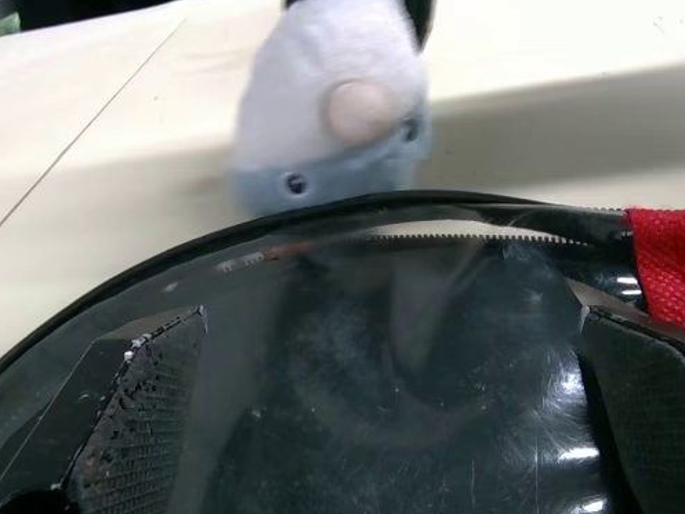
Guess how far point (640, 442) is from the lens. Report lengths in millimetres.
78 millimetres, roughly.
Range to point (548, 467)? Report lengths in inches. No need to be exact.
Close to 4 inches.
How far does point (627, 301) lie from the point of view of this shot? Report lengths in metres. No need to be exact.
Depth: 0.11 metres.
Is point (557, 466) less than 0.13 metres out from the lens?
Yes.
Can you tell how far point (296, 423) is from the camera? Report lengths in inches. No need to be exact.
It's 4 inches away.
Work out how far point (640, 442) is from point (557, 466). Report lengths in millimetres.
Best guess: 17 millimetres.
